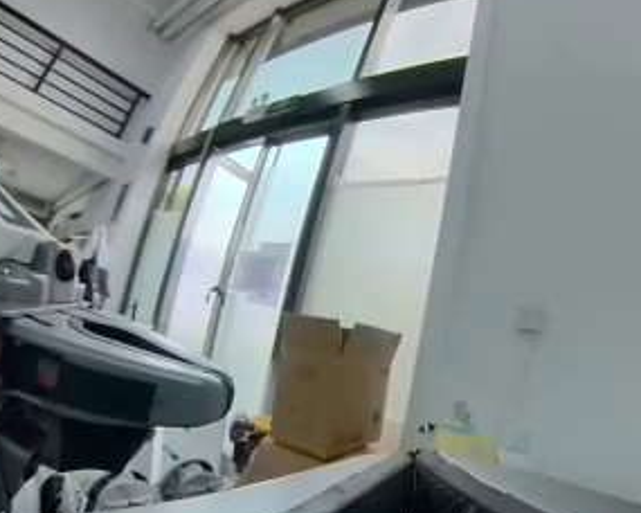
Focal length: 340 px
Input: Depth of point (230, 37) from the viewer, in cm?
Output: About 458.0 cm.
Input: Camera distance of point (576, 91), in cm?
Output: About 104.7 cm.
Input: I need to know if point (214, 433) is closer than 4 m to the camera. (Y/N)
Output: Y.
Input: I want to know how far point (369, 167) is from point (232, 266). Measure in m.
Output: About 1.230 m.
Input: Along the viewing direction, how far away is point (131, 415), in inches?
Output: About 5.1 in.
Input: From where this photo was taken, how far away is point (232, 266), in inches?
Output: About 101.0 in.
